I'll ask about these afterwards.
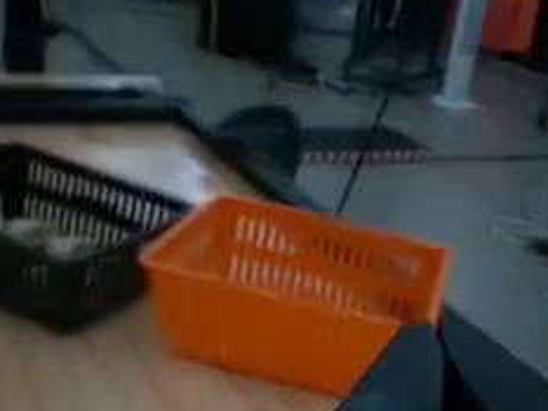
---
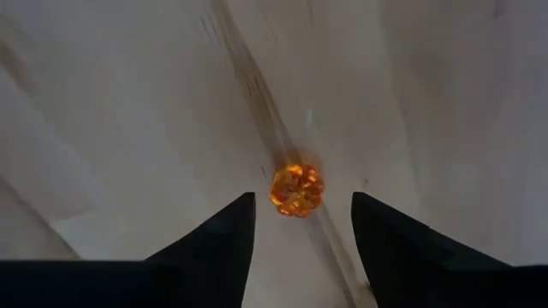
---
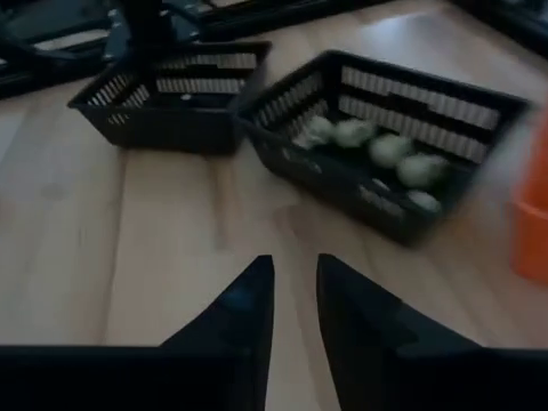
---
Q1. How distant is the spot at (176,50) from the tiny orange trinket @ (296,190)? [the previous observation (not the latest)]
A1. About 72 millimeters apart.

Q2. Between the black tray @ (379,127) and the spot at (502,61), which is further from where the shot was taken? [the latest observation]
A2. It's the spot at (502,61).

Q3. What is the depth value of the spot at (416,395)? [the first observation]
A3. 78 millimeters.

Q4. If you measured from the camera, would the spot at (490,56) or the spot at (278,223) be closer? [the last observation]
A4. The spot at (278,223) is closer.

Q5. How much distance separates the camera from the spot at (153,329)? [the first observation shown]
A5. The spot at (153,329) sits about 445 millimeters away.

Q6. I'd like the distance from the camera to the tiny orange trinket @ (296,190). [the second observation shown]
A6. The camera is 119 millimeters from the tiny orange trinket @ (296,190).

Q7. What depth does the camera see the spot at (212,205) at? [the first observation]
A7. The depth is 482 millimeters.

